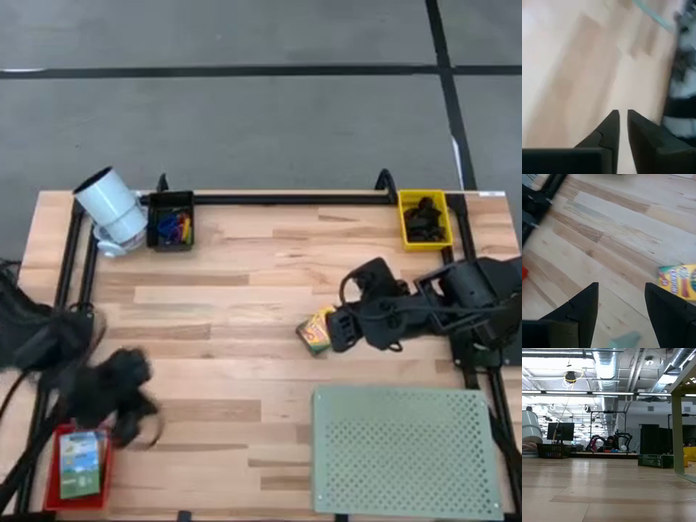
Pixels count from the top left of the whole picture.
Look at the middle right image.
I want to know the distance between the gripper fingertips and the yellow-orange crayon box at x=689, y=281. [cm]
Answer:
About 26cm.
